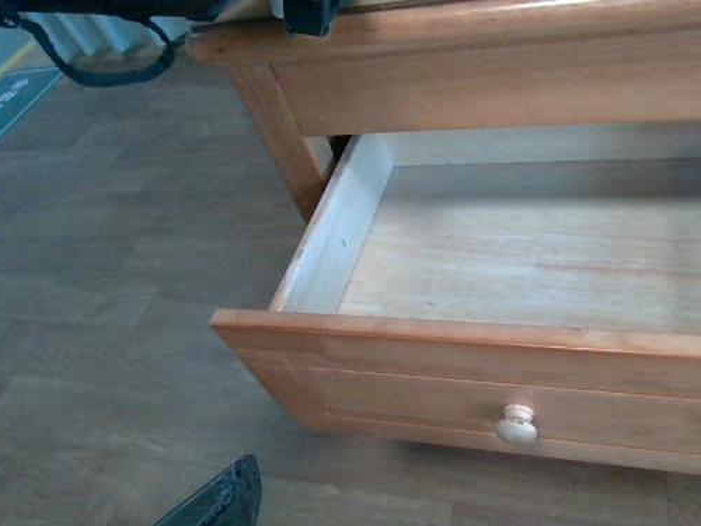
How far off are the gripper fingertips from the round pale knob located at 516,427? No need to be exact. Reply in plain English. Answer: It's 231 millimeters.
